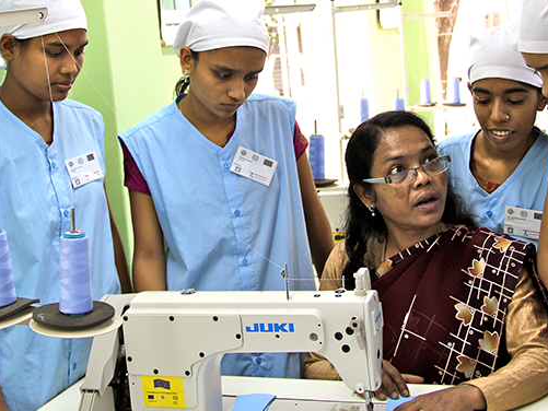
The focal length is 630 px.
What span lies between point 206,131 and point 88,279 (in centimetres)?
78

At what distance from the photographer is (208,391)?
1378 mm

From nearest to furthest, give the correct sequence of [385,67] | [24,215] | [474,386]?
[474,386], [24,215], [385,67]

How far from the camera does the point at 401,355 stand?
158 cm

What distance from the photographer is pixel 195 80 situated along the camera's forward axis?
169 centimetres

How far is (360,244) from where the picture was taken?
1860mm

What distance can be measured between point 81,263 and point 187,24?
0.82 m

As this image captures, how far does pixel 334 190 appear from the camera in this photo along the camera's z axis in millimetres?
3157

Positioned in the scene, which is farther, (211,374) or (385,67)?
(385,67)

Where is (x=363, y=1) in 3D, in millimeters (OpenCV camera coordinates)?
(849, -1931, 5869)

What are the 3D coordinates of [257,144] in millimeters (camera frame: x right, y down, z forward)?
(-46, -175, 1815)

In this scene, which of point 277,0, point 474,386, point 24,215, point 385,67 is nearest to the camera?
point 474,386

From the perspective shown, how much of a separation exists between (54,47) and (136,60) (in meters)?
1.01

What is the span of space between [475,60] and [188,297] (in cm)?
117

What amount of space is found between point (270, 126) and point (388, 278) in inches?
22.0

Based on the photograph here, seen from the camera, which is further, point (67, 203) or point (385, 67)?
point (385, 67)

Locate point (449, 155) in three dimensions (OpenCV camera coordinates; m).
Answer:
(0.52, -0.15, 1.84)

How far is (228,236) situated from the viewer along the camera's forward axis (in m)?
1.76

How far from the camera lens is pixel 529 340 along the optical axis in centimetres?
147

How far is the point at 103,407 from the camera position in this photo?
1405 millimetres

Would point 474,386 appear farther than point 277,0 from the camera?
No

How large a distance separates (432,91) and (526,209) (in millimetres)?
4595

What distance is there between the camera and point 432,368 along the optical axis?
154cm
